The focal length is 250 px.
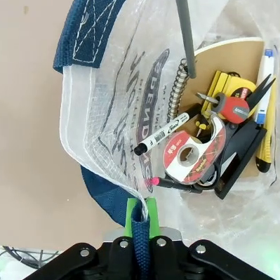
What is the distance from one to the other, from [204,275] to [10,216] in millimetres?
382

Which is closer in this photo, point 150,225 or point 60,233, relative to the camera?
point 150,225

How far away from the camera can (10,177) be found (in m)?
0.360

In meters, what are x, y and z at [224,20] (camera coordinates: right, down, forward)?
(0.116, -0.169, 0.316)

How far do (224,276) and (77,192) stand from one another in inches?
12.52

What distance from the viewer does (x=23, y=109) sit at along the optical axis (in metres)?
0.337

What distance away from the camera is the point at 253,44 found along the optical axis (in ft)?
1.063

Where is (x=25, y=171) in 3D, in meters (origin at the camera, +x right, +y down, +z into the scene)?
(-0.176, 0.046, 0.360)

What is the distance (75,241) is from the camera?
396 mm

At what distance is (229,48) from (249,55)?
33mm

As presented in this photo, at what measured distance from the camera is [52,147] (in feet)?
1.164

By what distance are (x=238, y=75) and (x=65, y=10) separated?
25.3 centimetres

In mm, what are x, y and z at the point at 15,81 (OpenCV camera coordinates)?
(-175, -84, 326)

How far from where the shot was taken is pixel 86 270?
0.308 feet

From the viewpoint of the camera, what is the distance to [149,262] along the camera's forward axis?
106mm

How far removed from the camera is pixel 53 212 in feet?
1.249

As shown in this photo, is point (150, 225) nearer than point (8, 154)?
Yes

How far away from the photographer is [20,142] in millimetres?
349

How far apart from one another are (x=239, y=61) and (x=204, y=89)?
6.7 centimetres

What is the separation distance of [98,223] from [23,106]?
0.214 metres

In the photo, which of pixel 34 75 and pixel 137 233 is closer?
pixel 137 233
